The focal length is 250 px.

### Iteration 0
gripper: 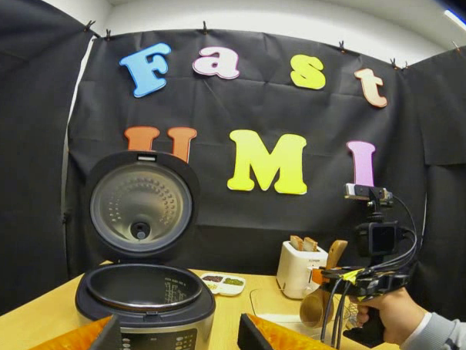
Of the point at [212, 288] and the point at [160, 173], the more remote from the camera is the point at [212, 288].
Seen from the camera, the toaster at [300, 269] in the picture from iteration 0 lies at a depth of 24.0 in.
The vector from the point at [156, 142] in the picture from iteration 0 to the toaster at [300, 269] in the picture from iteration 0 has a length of 30.3 in.

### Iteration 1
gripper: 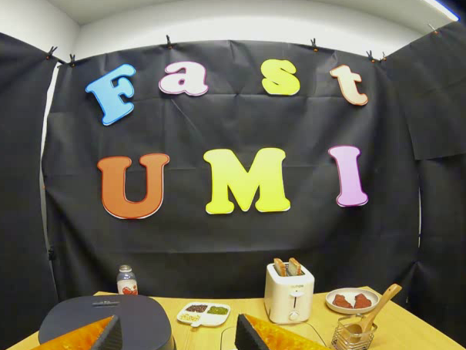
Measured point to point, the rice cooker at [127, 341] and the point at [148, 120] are 37.4 in apart.
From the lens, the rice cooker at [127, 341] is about 8.8 in away.
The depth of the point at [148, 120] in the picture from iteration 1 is 39.0 in.
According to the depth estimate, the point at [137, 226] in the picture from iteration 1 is 34.4 in from the camera.
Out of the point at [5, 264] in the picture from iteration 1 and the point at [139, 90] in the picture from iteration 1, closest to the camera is the point at [5, 264] in the picture from iteration 1.
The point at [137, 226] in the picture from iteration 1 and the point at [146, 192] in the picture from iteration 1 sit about 6.1 in from each other.
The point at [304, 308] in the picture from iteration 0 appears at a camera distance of 16.5 in.
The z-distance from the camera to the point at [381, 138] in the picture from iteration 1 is 38.7 in.
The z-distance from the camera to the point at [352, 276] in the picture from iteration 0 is 12.0 in.
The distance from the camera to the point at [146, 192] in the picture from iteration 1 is 36.0 in.
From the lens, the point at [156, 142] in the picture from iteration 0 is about 38.8 in away.
